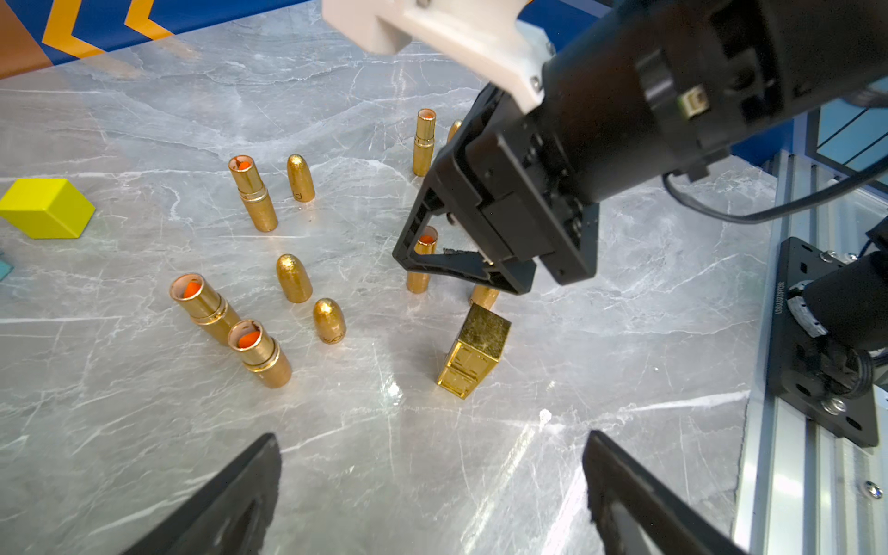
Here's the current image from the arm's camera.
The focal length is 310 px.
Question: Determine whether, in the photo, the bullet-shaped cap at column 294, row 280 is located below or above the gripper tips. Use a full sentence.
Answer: In the photo, the bullet-shaped cap at column 294, row 280 is above the gripper tips.

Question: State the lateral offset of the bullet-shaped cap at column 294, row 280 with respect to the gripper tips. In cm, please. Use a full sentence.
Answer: To line the gripper up with the bullet-shaped cap at column 294, row 280, it needs to move 9.5 centimeters to the left.

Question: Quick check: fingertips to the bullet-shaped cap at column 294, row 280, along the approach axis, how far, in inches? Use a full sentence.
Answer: In the pointing direction, the distance still to close between the jaws and the bullet-shaped cap at column 294, row 280 is 4.9 inches.

